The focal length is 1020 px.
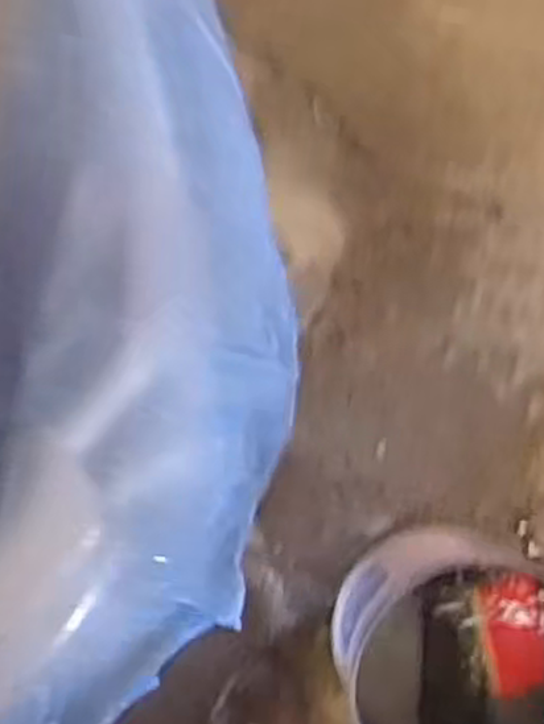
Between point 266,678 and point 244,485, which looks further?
point 266,678

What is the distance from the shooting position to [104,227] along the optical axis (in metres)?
0.566

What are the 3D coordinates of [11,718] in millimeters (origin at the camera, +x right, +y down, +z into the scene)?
(-134, 182, 502)

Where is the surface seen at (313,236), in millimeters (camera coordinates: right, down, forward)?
(54, -160, 1381)

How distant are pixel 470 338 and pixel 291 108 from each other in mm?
377

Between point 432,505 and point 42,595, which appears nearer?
point 42,595

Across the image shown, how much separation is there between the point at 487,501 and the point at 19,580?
36.77 inches

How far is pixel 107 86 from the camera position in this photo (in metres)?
0.597

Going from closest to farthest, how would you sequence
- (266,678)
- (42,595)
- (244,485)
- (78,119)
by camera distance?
(42,595)
(78,119)
(244,485)
(266,678)

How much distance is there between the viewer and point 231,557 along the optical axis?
692 millimetres

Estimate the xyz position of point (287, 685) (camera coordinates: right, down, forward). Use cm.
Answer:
(2.1, 43.8, 134.3)

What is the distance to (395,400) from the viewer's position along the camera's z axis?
4.478 ft

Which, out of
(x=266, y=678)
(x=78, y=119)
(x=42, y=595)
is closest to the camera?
(x=42, y=595)

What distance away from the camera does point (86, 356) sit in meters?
0.543

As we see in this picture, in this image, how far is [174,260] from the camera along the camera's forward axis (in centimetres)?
60.2

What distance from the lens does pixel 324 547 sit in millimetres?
1361

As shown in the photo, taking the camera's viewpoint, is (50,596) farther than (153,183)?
No

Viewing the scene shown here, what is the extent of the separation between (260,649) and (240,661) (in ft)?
0.103

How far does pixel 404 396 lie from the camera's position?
1363 millimetres

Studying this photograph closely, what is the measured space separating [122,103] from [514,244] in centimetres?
88.1

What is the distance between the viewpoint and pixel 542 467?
1346 mm

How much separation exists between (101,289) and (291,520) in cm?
86.4

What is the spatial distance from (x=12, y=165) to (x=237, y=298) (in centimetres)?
17.0
